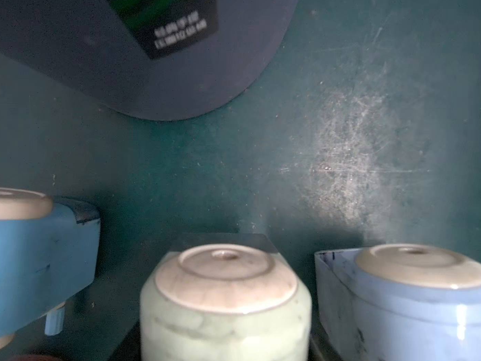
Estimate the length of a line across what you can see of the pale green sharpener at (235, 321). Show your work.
Actual size ≈ 4.9 cm
Opposite edges: (140, 321), (310, 321)
Size in pixels = 310 - 140 = 170 px
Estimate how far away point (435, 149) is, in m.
0.162
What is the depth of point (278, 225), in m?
0.171
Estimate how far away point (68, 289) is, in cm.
15.0
